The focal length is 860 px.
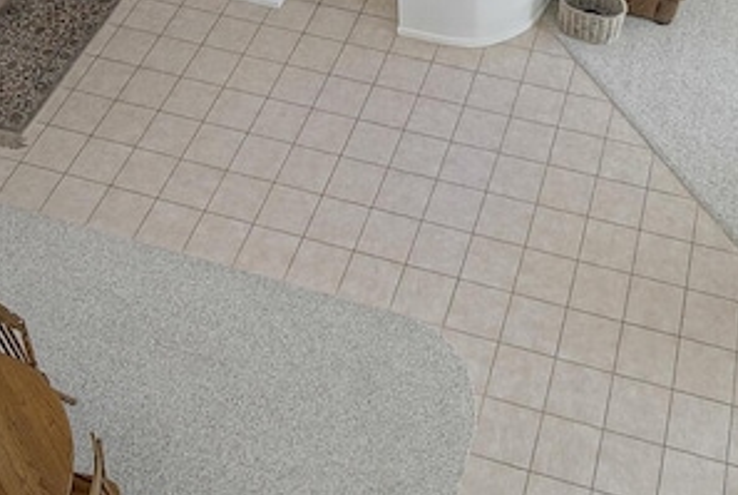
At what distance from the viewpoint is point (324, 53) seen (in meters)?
6.22

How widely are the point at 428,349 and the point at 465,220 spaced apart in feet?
3.03

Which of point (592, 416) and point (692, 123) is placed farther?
point (692, 123)

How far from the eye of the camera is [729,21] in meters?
6.19

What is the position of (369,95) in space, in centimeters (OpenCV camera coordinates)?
(1, -106, 598)

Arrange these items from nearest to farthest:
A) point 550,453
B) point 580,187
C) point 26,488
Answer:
point 26,488
point 550,453
point 580,187

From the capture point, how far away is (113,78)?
20.2ft

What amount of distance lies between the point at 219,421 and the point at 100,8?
11.4 ft

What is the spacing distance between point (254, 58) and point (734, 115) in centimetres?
341

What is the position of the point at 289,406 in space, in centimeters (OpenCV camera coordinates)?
(-41, 84, 476)

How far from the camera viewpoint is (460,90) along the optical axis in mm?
5965

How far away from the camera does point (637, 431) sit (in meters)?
4.60

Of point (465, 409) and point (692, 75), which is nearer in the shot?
point (465, 409)

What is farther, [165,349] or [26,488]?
[165,349]

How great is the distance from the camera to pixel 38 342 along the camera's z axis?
5.05 meters

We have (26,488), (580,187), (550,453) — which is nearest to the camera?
(26,488)

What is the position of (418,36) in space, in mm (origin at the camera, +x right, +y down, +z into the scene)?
(372, -1561, 6242)

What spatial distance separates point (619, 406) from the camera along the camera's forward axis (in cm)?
468

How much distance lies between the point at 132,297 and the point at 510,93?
2.81 metres

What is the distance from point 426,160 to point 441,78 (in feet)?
2.46

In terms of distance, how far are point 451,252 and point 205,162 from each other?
5.68 ft

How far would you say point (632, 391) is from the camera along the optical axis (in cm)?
472

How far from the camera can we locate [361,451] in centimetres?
461
